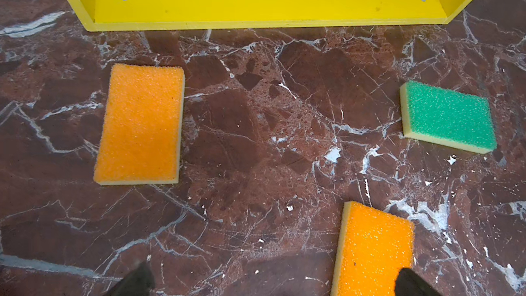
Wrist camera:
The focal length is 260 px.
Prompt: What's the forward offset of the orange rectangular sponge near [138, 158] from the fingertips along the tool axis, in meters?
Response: 0.14 meters

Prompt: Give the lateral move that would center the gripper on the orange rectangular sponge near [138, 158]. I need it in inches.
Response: 5 inches to the left

